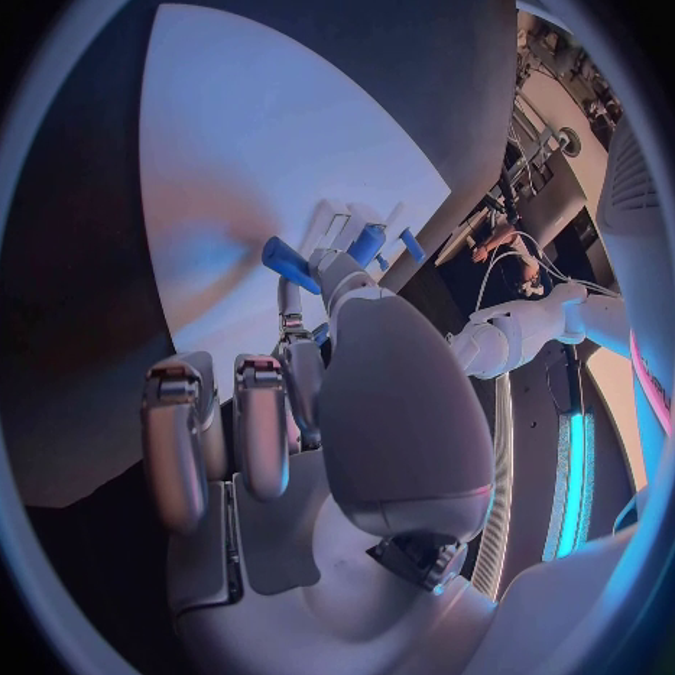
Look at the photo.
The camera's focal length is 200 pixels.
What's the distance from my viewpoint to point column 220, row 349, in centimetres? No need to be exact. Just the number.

18

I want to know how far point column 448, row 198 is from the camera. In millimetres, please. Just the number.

294

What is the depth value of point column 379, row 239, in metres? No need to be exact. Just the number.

0.16

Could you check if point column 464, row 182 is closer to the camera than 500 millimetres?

yes

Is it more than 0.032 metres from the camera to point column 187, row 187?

yes

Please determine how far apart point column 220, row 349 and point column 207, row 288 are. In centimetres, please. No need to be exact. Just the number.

8

